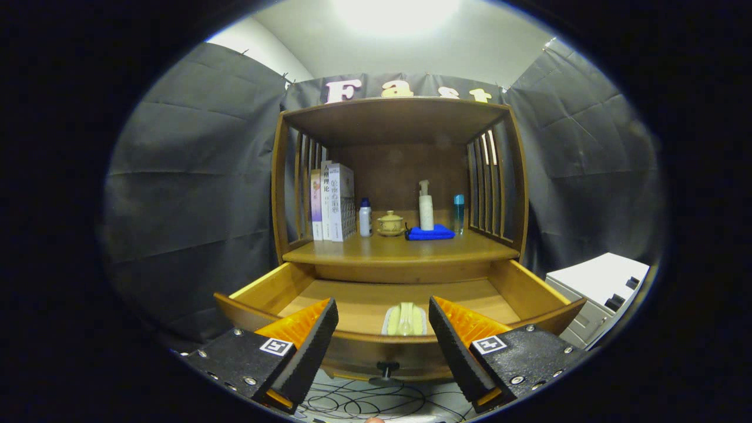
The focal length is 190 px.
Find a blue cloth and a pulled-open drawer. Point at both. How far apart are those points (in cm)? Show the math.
Blue cloth: at (416, 234), depth ~ 54.6 cm
Pulled-open drawer: at (507, 295), depth ~ 31.8 cm
Offset in the image plane ~ 22.4 cm
Depth offset = 54.6 - 31.8 = 22.8 cm
Distance = sqrt(offset in the image plane**2 + depth offset**2) = sqrt(22.4**2 + 22.8**2) = 32.0 cm
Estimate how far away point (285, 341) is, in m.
0.072
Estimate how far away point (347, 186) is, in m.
0.600
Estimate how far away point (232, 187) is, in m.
0.755
